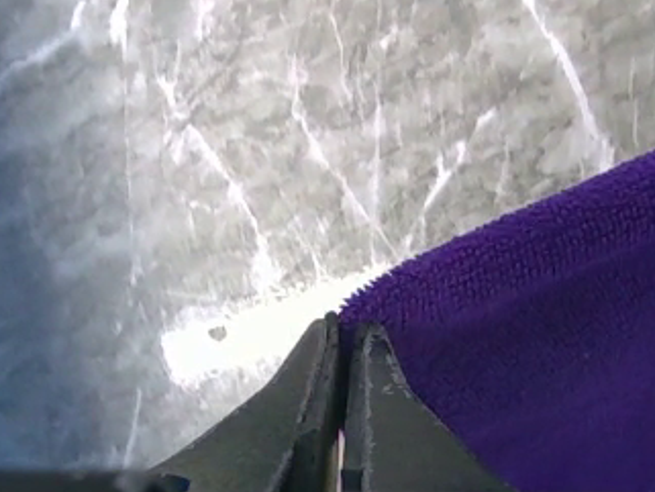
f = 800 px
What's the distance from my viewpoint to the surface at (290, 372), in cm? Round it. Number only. 12
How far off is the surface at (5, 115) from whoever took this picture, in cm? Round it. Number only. 30
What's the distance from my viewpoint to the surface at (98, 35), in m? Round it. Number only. 0.29
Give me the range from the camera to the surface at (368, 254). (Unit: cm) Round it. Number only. 28
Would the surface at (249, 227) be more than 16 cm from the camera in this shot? yep
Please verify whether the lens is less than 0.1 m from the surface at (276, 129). nope
